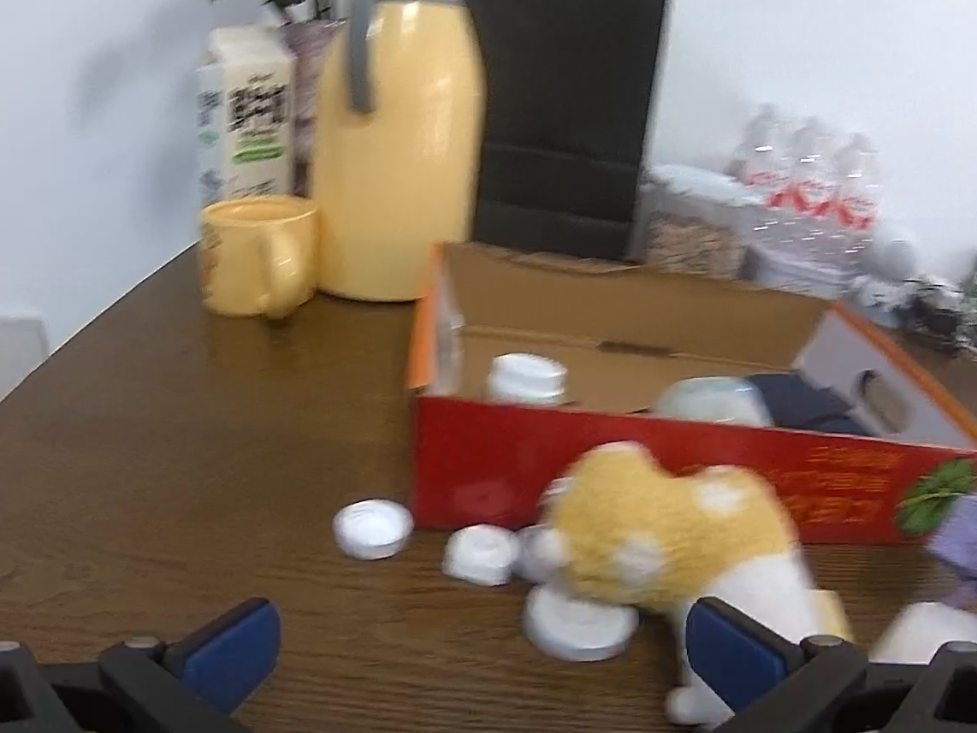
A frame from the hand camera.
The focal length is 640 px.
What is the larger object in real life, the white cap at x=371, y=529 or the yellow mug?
the yellow mug
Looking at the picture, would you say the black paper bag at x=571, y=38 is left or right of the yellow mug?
right
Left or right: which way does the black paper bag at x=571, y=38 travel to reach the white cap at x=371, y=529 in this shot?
left
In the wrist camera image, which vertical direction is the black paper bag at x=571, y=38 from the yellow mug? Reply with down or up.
up
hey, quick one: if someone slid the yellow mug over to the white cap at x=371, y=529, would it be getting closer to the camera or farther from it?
closer
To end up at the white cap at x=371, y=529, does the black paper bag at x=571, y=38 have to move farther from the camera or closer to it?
closer
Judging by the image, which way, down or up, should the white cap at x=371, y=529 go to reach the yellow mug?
up
